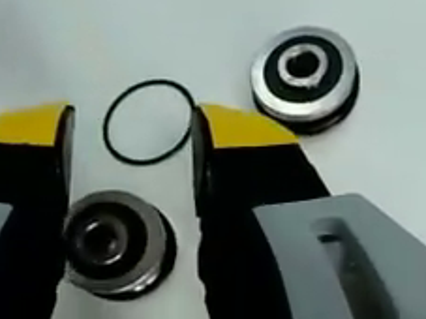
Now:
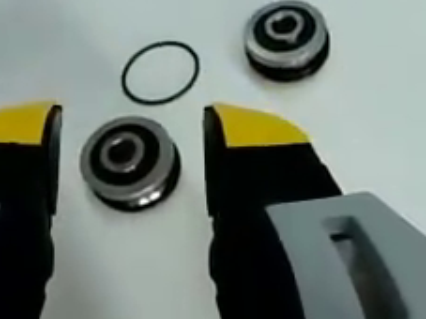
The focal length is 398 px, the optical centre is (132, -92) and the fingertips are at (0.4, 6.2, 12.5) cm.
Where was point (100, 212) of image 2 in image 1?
[90, 297]
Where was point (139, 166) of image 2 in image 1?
[125, 255]
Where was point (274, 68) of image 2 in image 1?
[293, 120]
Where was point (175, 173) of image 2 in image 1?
[170, 257]
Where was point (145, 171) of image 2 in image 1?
[133, 261]
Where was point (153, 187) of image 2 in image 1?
[145, 275]
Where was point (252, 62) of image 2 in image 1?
[263, 111]
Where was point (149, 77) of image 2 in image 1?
[136, 130]
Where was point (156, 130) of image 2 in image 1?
[143, 210]
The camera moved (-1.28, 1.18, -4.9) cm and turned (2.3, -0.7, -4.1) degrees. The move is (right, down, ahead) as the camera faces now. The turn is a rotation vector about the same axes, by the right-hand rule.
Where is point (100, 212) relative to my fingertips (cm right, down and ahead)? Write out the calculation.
Match in image 1: (90, 297)
Lens distortion: too large to triangulate
Depth by eye ≈ 13.7 cm
Right of the camera ≈ -1.4 cm
Down from the camera ≈ 13.4 cm
Offset = (right, down, depth) − fingertips = (-1.4, 13.4, 13.7) − (0.4, 6.2, 12.5) = (-1.8, 7.2, 1.2) cm
Is that point where the fingertips would close? no
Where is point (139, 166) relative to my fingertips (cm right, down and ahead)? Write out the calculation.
Match in image 1: (125, 255)
Lens distortion: too large to triangulate
Depth by eye ≈ 13.7 cm
Right of the camera ≈ 0.3 cm
Down from the camera ≈ 10.4 cm
Offset = (right, down, depth) − fingertips = (0.3, 10.4, 13.7) − (0.4, 6.2, 12.5) = (-0.1, 4.2, 1.2) cm
Is that point where the fingertips would close? no
